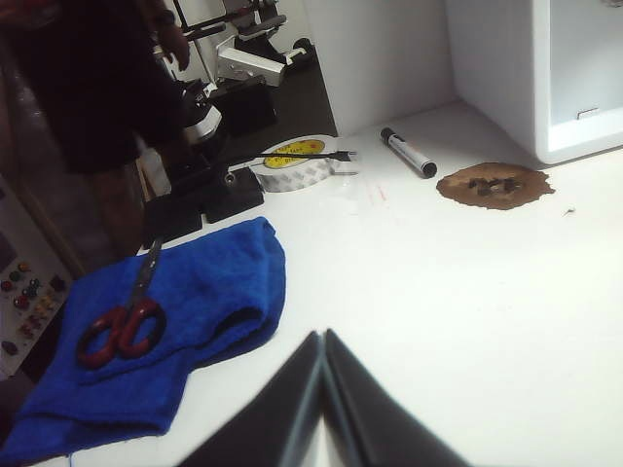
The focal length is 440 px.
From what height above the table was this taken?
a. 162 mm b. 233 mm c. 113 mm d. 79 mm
b
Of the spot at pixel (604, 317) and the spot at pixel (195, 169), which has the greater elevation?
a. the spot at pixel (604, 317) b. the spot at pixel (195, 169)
b
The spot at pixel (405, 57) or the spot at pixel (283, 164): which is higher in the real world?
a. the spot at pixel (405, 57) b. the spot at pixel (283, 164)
a
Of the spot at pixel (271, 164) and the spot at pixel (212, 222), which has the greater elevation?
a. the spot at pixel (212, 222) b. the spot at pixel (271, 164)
b
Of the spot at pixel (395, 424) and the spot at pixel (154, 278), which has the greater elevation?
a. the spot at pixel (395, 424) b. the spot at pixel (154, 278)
a
